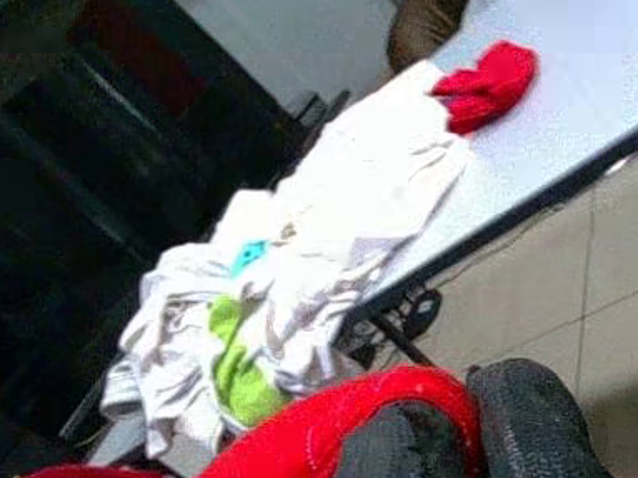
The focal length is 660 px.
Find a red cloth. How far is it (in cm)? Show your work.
Location: (483, 92)
Endpoints: (451, 111), (536, 55)
Apparent size = sqrt((536 - 451)**2 + (111 - 55)**2) = 102 px
Physical size ~ 9.6 cm
Distance = focal length * physical size / apparent size = 660 * 9.6 / 102 = 62.1 cm
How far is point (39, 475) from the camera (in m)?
0.823
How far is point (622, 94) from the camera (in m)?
0.447
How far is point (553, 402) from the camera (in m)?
0.081
